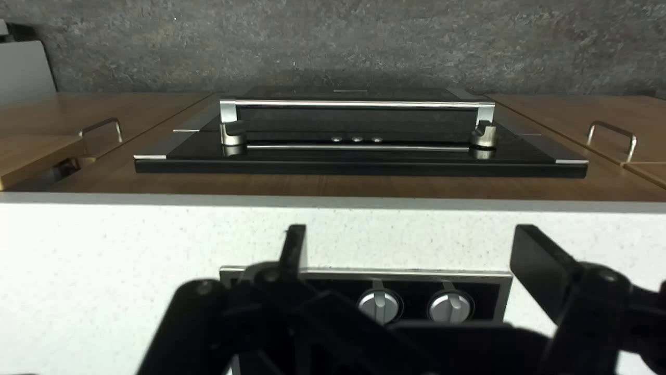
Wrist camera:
**The point at [504, 55] closer than 50 centimeters to the lens? (Y/N)**
N.

**Of the point at [629, 226] and the point at [394, 354], which sits deeper in the scene? Reply in plain English.**
The point at [629, 226], by depth.

**How much distance lies between the point at [508, 183] and the point at [244, 82], point to point? Report lengths in centimeters. Reply in plain English.**
Roughly 91.3 centimeters in a straight line.

**Estimate how far from the lens the point at [41, 232] is. Report lengths in centimeters. Reply in plain English.**
The camera is 38.0 centimeters from the point at [41, 232].

**How much farther from the camera is the point at [244, 82] than the point at [508, 183]? Report lengths in centimeters. Reply in plain English.**
70.0 centimeters more distance.

**Estimate how far from the lens the point at [243, 107] is. Report lengths in centimeters. Reply in plain English.**
The camera is 61.7 centimeters from the point at [243, 107].

